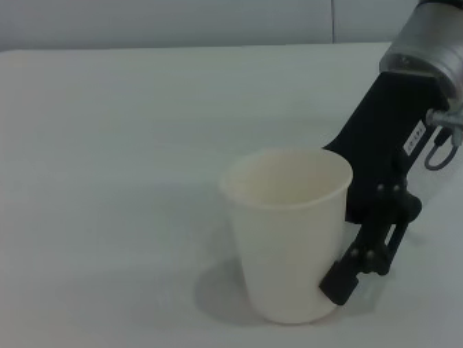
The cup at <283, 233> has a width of 5.9 cm.
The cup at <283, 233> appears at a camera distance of 42.9 cm.
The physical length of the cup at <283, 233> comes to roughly 9.8 cm.
